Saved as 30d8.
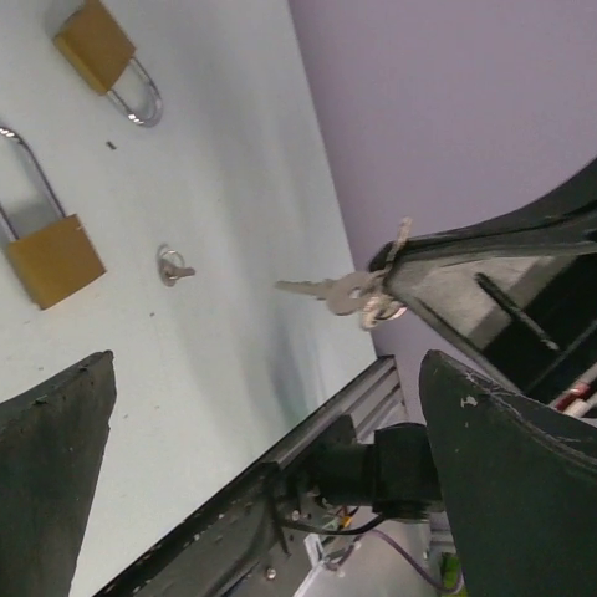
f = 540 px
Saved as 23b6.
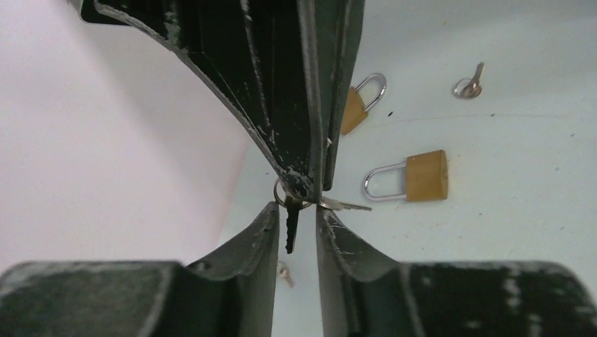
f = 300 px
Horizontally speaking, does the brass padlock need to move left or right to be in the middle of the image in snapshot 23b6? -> left
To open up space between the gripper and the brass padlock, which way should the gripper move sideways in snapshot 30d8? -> right
